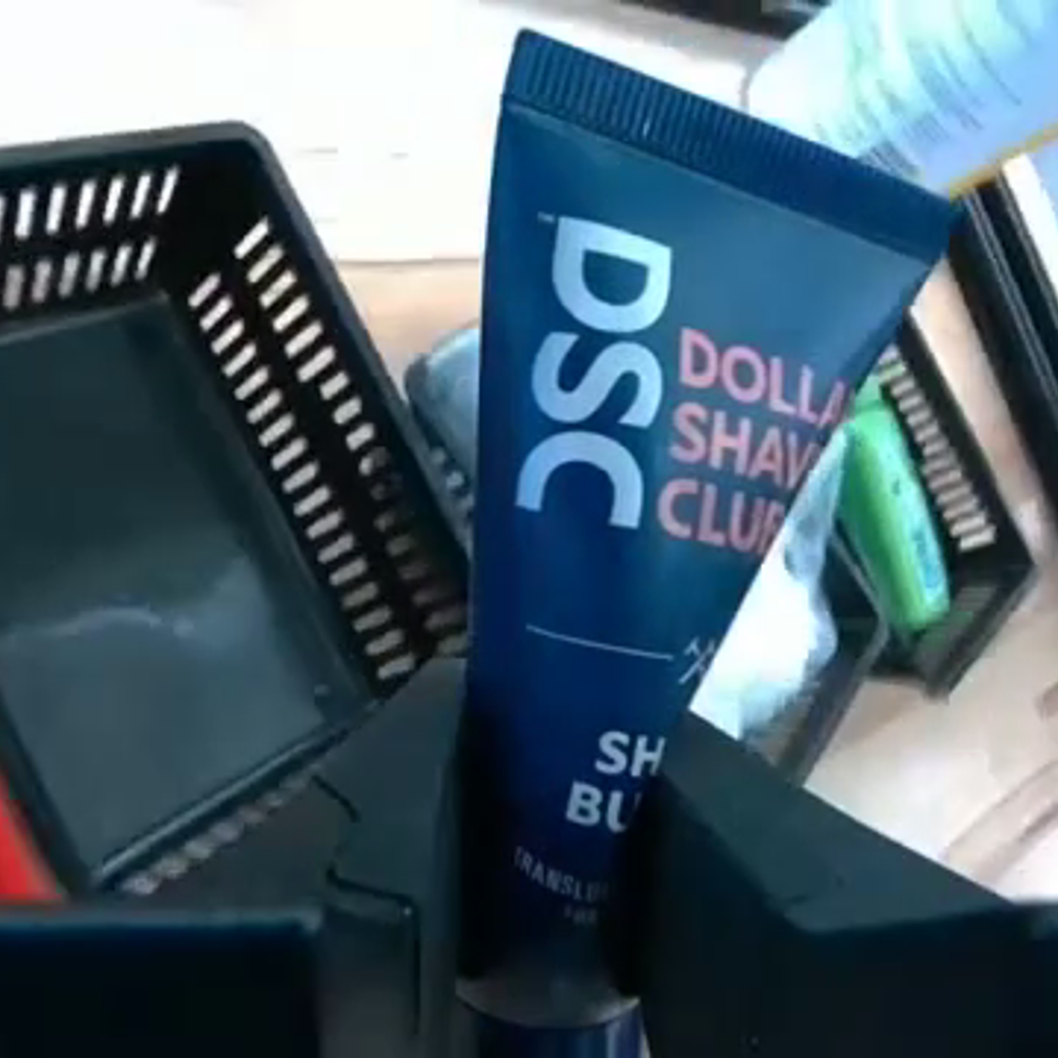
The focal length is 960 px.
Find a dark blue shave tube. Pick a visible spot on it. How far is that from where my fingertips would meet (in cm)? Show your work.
Where the fingertips would meet: at (529, 704), depth ~ 11.0 cm
Dark blue shave tube: at (653, 530), depth ~ 6.6 cm
Ahead = object depth - fingertip depth = 6.6 - 11.0 = -4.4 cm
Right of the fingertips ~ 0.5 cm
Down from the fingertips ~ -2.0 cm
Distance = sqrt(ahead**2 + right**2 + down**2) = sqrt((-4.4)**2 + 0.5**2 + (-2.0)**2) = 4.9 cm
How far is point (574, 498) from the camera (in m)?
0.067
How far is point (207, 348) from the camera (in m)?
0.249
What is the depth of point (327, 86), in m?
0.307
